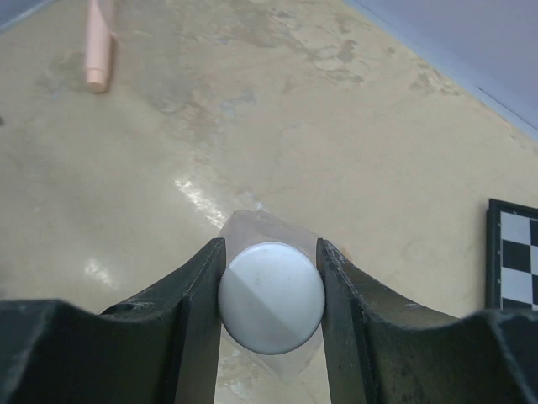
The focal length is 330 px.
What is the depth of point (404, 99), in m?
0.489
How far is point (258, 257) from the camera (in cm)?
12.3
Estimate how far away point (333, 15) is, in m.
0.539
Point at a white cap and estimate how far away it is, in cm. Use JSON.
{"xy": [271, 290], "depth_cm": 12.0}
